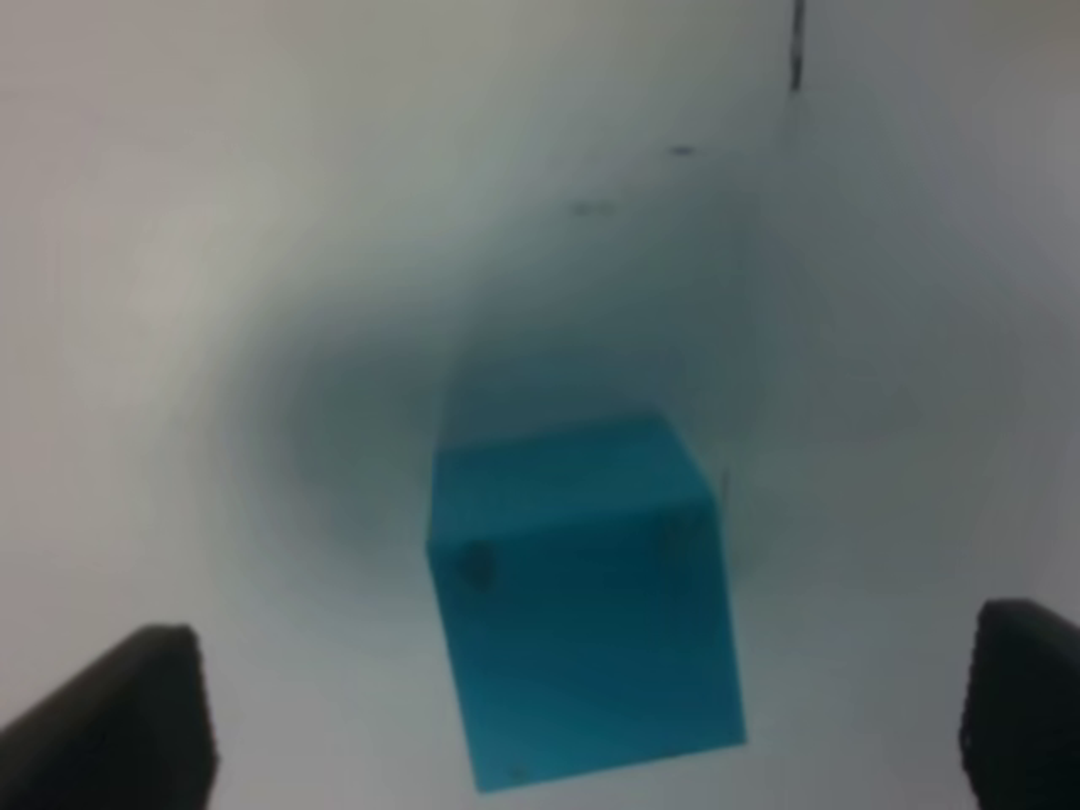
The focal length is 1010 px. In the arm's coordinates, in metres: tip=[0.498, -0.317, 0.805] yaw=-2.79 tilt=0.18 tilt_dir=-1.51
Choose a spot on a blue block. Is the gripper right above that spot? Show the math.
Blue block: pixel (576, 557)
Where the gripper would land: (562, 603)
Offset right in the image ≈ 0.001 m
Offset up in the image ≈ 0.006 m
Image right, in the arm's axes = (cos(yaw), sin(yaw)) = (cos(-2.79), sin(-2.79)) = (-0.939, -0.344)
Image up, in the arm's axes = (-sin(yaw), cos(yaw)) = (0.344, -0.939)
Move = offset right · image right + offset up · image up = 0.001 · (-0.939, -0.344) + 0.006 · (0.344, -0.939) = (0.001, -0.006) m
Goal = tip + move = (0.498, -0.317) + (0.001, -0.006) = (0.499, -0.323) m
Distance to move = √(0.001² + (-0.006)²) = 0.006 m
Lined up (within 0.02 m)? 0.006 < 0.02, so yes
